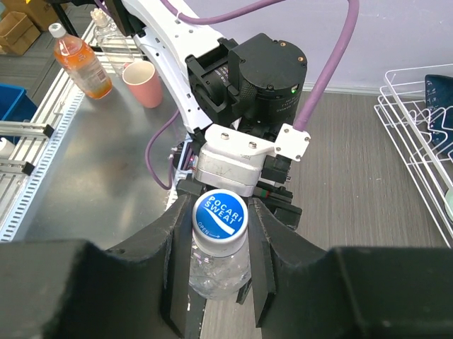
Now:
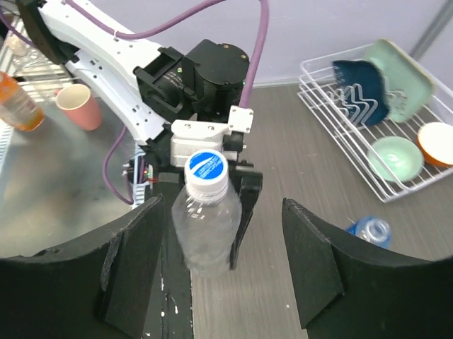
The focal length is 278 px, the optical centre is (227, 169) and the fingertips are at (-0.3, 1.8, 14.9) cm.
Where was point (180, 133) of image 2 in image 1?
[214, 143]
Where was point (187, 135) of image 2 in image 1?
[222, 148]
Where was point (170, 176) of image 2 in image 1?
[193, 186]
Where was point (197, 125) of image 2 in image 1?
[236, 137]
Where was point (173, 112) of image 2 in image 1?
[214, 111]
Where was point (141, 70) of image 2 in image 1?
[193, 59]
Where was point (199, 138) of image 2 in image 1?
[235, 154]
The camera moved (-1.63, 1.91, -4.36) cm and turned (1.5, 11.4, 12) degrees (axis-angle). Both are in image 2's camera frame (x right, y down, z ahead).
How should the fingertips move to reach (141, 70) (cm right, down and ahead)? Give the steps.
Match in image 1: (193, 59)
Lens distortion: small
With the camera's turn undone = (193, 59) rotated by (-1.5, -11.4, -12) degrees = (113, 77)
Disparity in x = 113 − 141 = -28 px
Pixels from centre = 113 − 227 = -114 px
Depth = (focal length × move right − pixels from centre × move ahead) ÷ disparity = (278 × (-1.63) − (-114) × (-4.36)) ÷ (-28) = (-453.14 − 497.04) ÷ (-28) = -950.18 ÷ (-28) = 33.9 cm
Right of the camera ≈ -10.6 cm
Down from the camera ≈ -12.2 cm
From the fingertips = (right, down, depth) − fingertips = (-10.6, -12.2, 33.9) − (-0.3, 1.8, 14.9) = (-10.3, -14.0, 19.0) cm
Is that point where the fingertips would close? no
